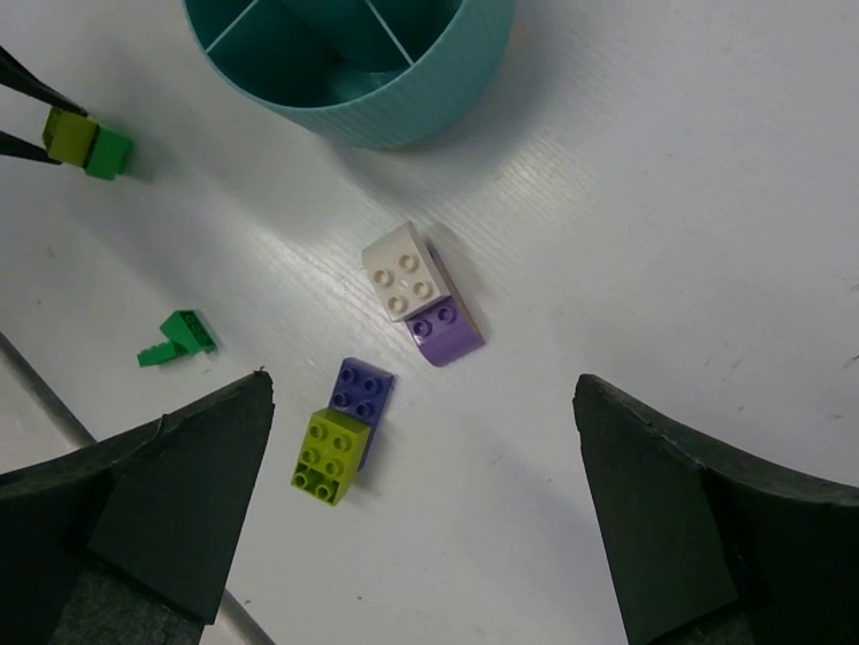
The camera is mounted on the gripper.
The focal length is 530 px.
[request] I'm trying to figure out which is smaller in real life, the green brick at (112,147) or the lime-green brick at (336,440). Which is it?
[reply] the green brick
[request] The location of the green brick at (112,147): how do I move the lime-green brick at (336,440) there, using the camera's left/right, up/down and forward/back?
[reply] left 6.2 in; up 7.2 in; forward 1.7 in
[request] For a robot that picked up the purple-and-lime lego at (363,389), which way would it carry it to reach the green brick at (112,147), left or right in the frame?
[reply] left
